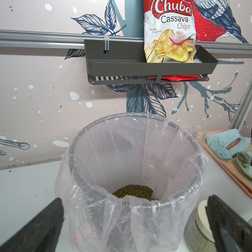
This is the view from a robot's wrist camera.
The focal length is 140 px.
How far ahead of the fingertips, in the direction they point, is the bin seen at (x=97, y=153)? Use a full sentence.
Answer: The fingertips would come level with the bin seen at (x=97, y=153) after a forward move of 20.8 cm.
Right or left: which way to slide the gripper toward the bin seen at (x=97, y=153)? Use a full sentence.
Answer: To bring the tool in line with the bin seen at (x=97, y=153), nudge it left.
